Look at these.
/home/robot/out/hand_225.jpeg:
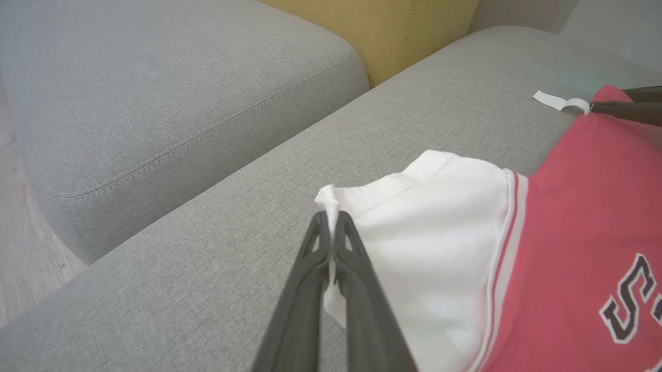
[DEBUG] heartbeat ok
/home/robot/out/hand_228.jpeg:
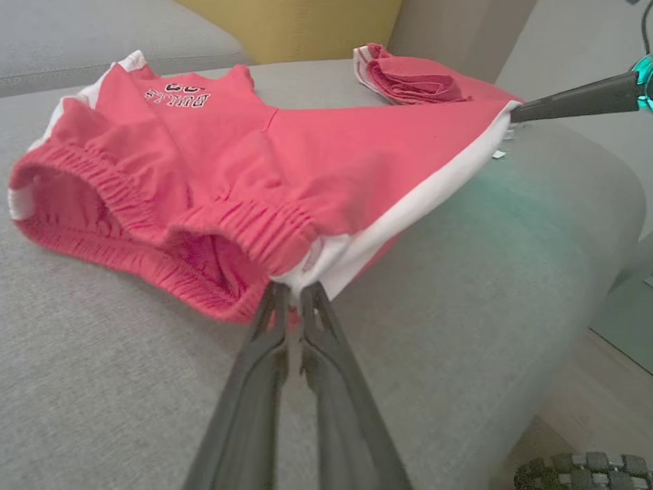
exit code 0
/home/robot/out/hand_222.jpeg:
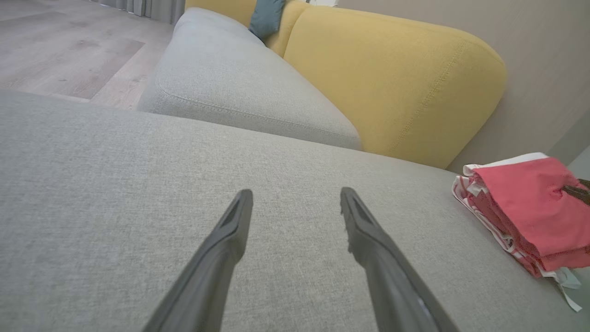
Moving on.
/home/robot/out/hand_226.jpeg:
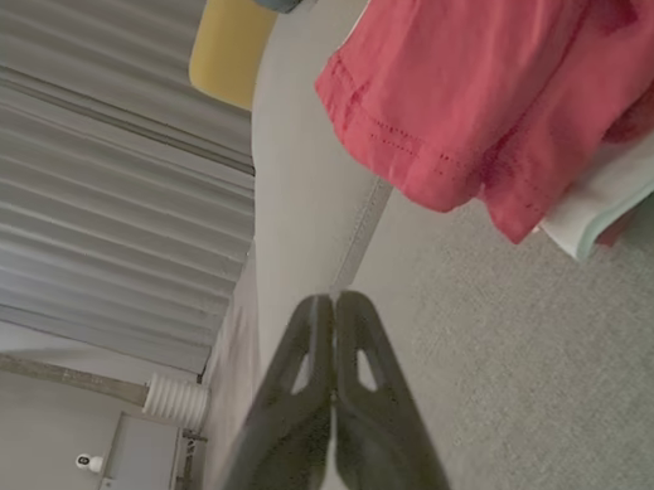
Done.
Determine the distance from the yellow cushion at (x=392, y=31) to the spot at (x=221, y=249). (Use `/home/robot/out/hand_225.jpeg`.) 49.6 cm
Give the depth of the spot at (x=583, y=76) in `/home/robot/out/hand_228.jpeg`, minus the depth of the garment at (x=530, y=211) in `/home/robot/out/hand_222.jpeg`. 54.4 cm
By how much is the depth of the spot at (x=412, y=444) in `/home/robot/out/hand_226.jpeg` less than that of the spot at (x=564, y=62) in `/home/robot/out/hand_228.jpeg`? 76.3 cm
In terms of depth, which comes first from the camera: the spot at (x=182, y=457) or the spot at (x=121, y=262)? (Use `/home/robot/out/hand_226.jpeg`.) The spot at (x=182, y=457)
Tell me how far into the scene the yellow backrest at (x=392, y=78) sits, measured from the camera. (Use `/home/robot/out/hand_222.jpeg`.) 64.3 cm
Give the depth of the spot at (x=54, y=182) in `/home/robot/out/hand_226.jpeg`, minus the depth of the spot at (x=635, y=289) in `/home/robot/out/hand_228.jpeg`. 318.3 cm
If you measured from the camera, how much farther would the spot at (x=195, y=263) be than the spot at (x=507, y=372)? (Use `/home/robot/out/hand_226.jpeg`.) 393.6 cm
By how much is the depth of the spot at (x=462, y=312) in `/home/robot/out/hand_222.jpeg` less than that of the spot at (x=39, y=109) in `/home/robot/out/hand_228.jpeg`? 9.5 cm
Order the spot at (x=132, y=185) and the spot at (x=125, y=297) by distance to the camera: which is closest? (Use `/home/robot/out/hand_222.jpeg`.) The spot at (x=125, y=297)
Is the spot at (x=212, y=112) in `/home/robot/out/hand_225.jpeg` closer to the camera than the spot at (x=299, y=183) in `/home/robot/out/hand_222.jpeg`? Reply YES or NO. NO
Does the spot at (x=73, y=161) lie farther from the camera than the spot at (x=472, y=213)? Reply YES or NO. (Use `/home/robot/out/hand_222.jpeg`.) NO
